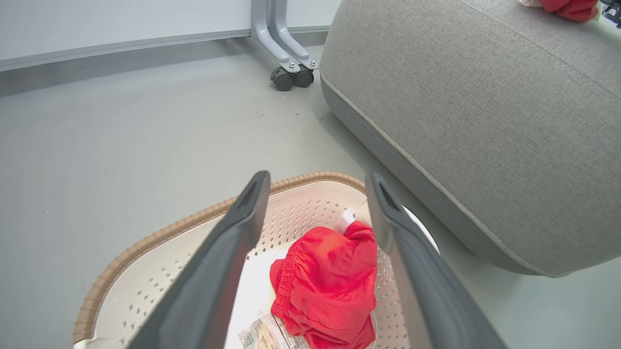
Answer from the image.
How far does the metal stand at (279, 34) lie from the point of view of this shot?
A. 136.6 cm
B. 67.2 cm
B
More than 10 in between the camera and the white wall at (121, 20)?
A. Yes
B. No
A
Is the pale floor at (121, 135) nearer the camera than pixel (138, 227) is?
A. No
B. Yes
A
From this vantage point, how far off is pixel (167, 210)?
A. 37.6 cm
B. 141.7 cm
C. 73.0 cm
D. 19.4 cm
A
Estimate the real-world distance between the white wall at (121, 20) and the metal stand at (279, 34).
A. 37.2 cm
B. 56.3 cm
A
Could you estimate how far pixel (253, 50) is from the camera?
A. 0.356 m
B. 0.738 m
B
